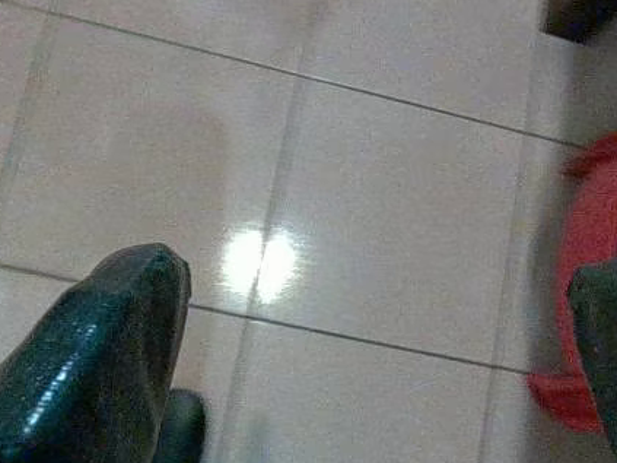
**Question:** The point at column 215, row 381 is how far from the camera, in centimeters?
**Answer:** 65.3

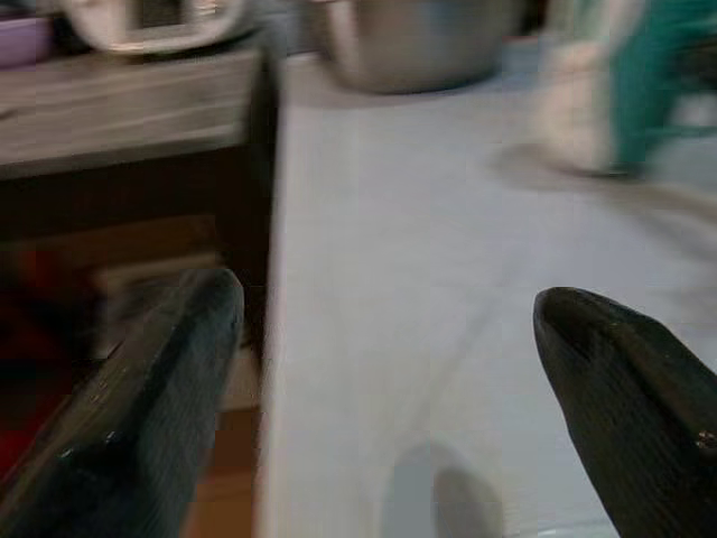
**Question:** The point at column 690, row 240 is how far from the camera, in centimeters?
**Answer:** 22.3

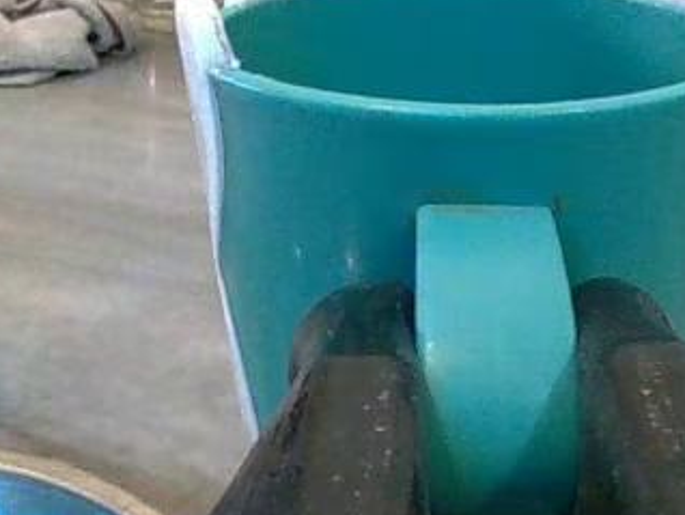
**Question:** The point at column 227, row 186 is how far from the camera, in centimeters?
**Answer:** 12.2

